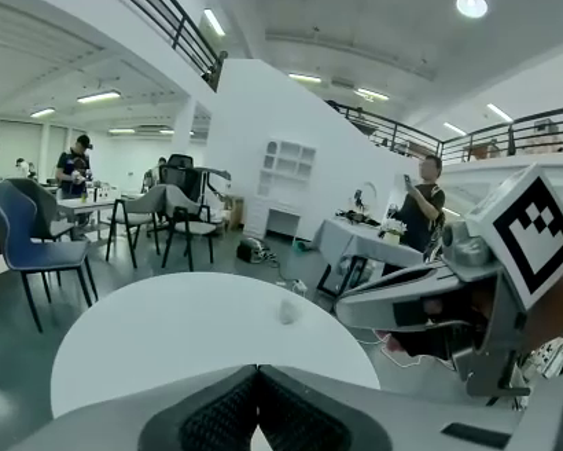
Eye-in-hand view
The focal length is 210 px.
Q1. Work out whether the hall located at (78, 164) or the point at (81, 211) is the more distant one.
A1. The hall located at (78, 164).

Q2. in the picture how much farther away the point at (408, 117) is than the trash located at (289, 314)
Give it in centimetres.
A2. 679 centimeters.

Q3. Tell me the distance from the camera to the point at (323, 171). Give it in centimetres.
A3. 422 centimeters.

